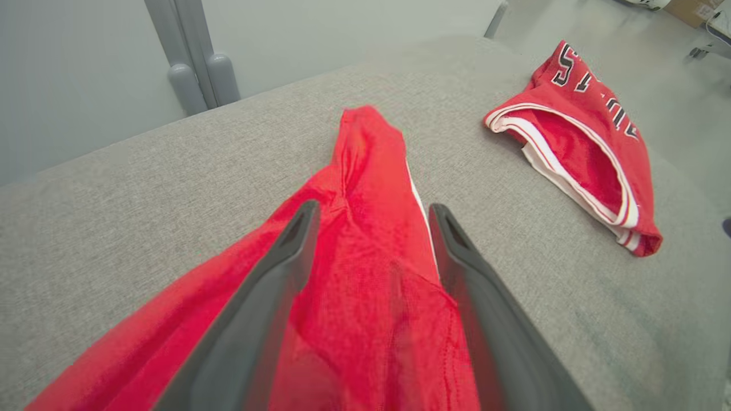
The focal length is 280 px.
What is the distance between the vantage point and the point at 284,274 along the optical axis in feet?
0.243

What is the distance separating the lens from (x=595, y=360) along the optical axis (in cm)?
17.2

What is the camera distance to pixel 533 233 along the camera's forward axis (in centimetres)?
21.8

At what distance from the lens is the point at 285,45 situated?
0.530 meters

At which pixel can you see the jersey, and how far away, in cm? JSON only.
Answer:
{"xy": [577, 148], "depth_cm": 26.4}

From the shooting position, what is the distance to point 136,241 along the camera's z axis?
6.31 inches

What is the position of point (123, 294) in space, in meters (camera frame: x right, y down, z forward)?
(-0.129, 0.053, 0.142)

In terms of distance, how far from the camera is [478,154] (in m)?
0.259

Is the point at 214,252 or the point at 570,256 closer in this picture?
the point at 214,252

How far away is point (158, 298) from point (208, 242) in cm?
3.9

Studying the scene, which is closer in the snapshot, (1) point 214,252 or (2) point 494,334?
(2) point 494,334

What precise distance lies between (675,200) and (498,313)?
1.286ft

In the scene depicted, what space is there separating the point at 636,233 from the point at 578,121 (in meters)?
0.117

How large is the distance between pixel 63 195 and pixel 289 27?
1.523 feet

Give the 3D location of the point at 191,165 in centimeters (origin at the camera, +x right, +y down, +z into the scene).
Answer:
(-12.9, -2.3, 20.2)

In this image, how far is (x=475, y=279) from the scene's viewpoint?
0.236 ft

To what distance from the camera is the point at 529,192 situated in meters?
0.243

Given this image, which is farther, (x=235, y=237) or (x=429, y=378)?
(x=235, y=237)

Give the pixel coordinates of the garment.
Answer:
[366, 154]
